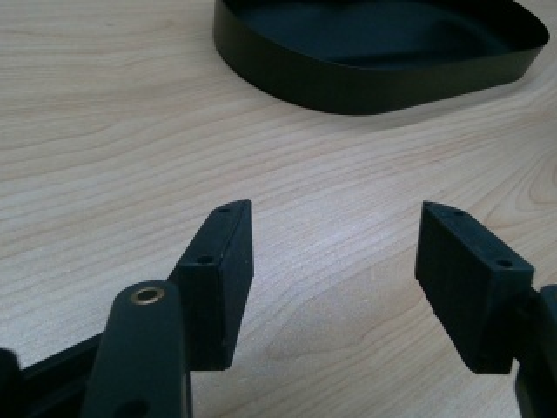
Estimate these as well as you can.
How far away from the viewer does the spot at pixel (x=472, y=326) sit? The spot at pixel (x=472, y=326) sits about 0.074 meters away.
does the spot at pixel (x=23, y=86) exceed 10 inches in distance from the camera no
